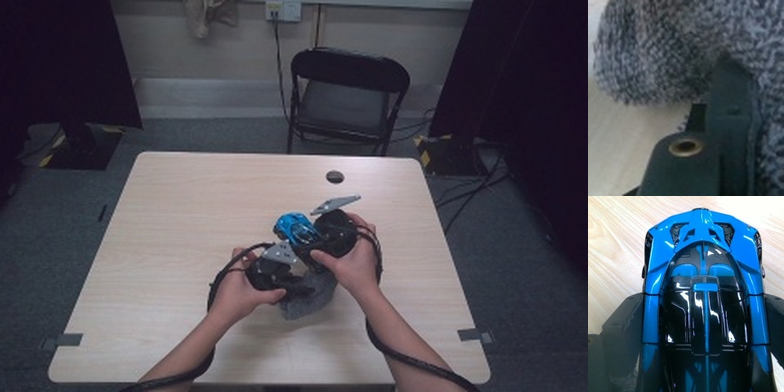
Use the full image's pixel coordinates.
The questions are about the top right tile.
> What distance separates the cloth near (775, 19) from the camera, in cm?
About 7.6 cm
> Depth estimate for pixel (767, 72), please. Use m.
About 0.075 m
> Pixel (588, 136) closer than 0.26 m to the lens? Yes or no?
Yes
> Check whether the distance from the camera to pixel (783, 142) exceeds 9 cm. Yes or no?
No
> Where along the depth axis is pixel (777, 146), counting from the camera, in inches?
About 2.7 in
